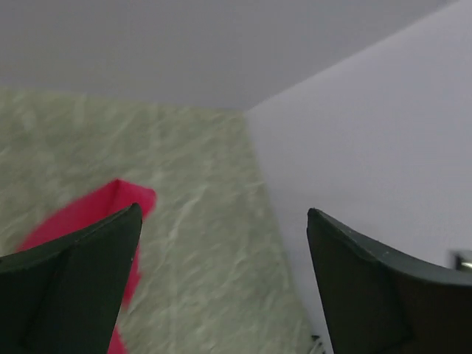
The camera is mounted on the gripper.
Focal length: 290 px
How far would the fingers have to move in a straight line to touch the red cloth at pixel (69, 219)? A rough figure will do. 32 cm
